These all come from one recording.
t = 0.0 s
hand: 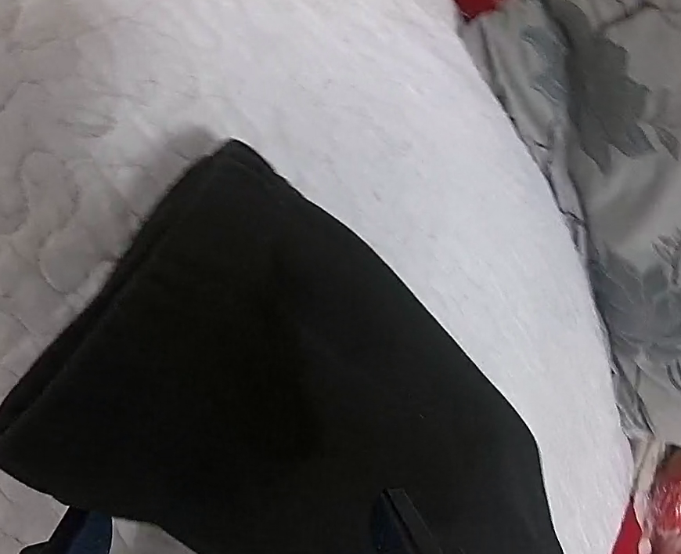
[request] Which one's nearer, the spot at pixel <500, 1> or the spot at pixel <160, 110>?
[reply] The spot at pixel <160, 110> is the nearer one.
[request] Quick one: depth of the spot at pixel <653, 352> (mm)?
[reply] Approximately 473 mm.
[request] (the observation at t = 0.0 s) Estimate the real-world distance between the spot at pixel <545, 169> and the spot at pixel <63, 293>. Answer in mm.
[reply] My estimate is 428 mm.
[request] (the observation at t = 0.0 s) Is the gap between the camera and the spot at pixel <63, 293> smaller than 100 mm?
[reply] no
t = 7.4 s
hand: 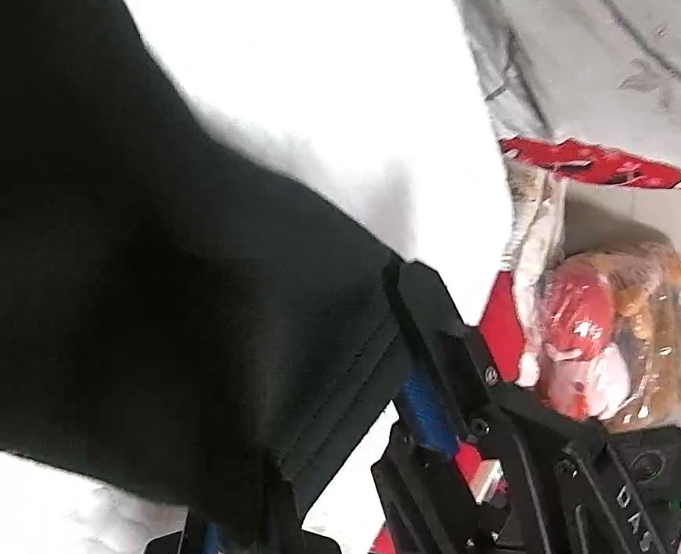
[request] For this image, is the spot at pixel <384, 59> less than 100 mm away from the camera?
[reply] no
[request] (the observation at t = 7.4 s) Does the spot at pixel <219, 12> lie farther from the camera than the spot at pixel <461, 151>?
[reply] no
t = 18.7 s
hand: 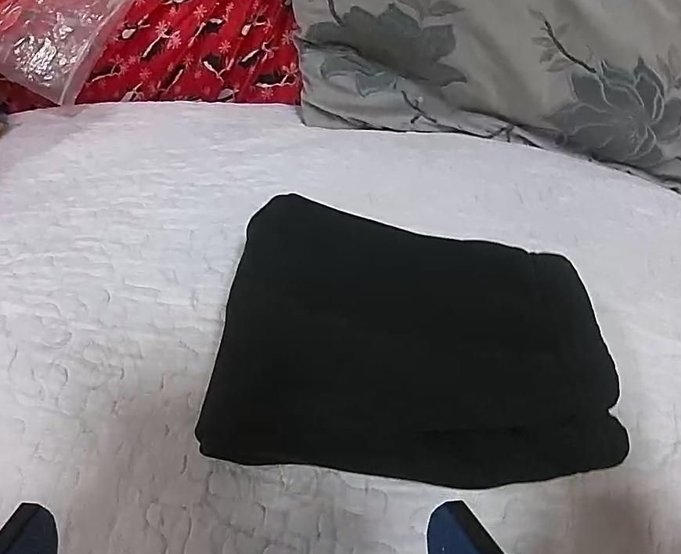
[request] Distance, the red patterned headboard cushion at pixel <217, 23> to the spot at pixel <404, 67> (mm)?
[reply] Close to 234 mm.
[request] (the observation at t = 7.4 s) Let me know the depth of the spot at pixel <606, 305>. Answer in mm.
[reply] 755 mm or so.
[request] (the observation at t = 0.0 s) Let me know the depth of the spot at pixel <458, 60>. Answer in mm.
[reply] Looks like 367 mm.
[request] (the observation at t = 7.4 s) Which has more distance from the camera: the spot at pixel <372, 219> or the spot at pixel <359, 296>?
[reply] That's the spot at pixel <372, 219>.
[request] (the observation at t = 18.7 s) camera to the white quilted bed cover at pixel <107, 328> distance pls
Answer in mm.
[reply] 258 mm or so.
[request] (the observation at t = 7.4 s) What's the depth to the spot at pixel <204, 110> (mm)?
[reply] 149 mm or so.
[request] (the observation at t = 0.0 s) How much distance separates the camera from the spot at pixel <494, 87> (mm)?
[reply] Roughly 397 mm.
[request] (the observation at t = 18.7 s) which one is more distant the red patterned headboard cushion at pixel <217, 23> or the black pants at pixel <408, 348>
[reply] The red patterned headboard cushion is the farther one.
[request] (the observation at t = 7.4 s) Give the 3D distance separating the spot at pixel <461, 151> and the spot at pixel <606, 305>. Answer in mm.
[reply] I get 575 mm.
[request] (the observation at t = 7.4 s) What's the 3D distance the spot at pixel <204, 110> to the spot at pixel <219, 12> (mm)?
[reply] Just about 38 mm.
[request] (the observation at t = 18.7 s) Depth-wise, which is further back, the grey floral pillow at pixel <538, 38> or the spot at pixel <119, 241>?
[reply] The grey floral pillow at pixel <538, 38> is further away.
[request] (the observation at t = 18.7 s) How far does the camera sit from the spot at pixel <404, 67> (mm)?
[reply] It's roughly 474 mm from the lens.
